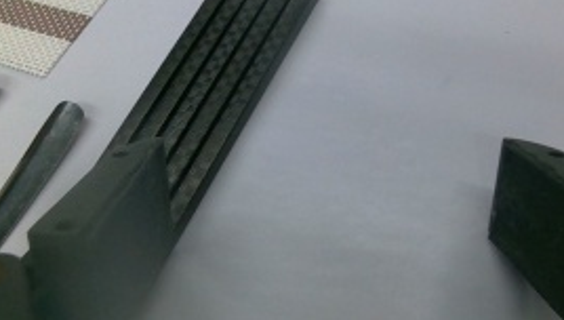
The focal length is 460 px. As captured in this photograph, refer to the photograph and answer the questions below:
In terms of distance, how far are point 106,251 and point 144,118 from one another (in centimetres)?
5.8

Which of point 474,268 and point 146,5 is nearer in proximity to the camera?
point 474,268

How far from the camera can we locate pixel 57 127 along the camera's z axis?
0.405 feet

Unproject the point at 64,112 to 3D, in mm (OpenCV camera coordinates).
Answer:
(-59, -13, 125)

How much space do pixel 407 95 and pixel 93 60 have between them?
94 mm

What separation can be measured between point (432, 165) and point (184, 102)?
0.216 ft

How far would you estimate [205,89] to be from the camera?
0.122 m

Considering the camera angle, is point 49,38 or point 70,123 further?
point 49,38

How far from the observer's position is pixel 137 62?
137mm

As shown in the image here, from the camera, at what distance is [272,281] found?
10.3cm

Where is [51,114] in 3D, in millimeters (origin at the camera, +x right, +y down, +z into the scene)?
(-63, -12, 126)

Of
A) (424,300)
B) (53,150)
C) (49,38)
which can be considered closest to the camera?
(424,300)

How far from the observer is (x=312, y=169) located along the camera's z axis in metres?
0.115

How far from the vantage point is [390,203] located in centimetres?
10.8

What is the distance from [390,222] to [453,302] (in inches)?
0.84

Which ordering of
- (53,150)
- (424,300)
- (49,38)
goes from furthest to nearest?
(49,38)
(53,150)
(424,300)

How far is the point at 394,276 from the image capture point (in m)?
0.101

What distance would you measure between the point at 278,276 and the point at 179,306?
23 millimetres

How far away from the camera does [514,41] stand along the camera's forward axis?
0.127 m

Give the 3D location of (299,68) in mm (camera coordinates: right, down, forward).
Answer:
(5, -26, 130)

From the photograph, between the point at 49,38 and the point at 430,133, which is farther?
the point at 49,38

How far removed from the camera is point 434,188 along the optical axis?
0.358 feet
